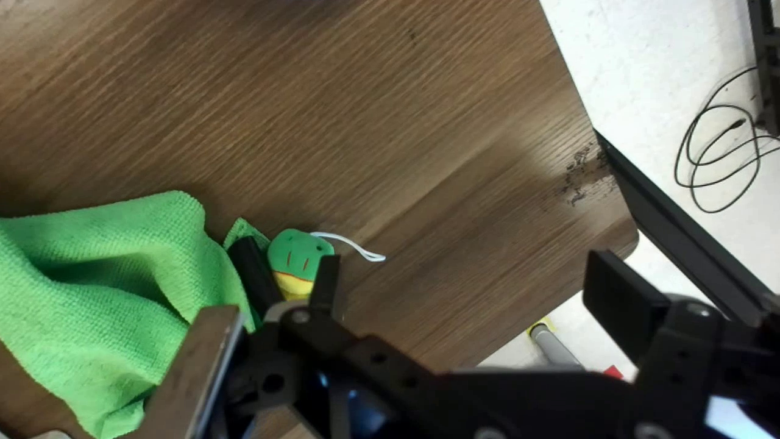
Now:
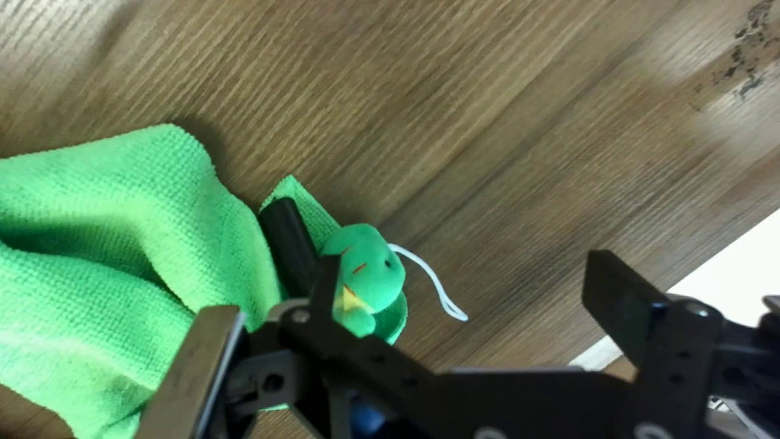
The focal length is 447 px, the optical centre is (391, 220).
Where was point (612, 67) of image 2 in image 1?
[492, 180]
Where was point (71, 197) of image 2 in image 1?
[112, 246]
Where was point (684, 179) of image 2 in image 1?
[539, 253]
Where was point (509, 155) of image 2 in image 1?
[422, 230]
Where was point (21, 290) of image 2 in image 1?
[66, 311]
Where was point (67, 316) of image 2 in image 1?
[97, 329]
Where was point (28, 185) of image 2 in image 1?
[77, 235]
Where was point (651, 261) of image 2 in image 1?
[516, 307]
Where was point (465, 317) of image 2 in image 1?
hidden
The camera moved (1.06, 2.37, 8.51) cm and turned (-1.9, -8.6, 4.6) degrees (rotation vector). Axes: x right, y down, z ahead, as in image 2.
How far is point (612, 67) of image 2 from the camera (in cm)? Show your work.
Same point in image 1: (492, 180)
Lens distortion: small
Corrected for the turn = (492, 180) rotated by (1.9, 8.6, -4.6) degrees = (562, 152)
Shift in y = 152 - 67 = 85 px
Pixels from centre = 152 - 220 = -68 px
Depth = (focal length * move down - pixels from centre * move ahead) / shift = (447 * 2.37 - (-68) * 8.51) / 85 = (1059.39 - (-578.68)) / 85 = 1638.07 / 85 = 19.3 cm
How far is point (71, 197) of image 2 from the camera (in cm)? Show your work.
Same point in image 1: (112, 246)
Lens distortion: small
Corrected for the turn = (112, 246) rotated by (1.9, 8.6, -4.6) degrees = (200, 248)
Shift in x = 200 - 71 = 129 px
Pixels from centre = 200 - 391 = -191 px
Depth = (focal length * move right - pixels from centre * move ahead) / shift = (447 * 1.06 - (-191) * 8.51) / 129 = (473.82 - (-1625.41)) / 129 = 2099.23 / 129 = 16.3 cm
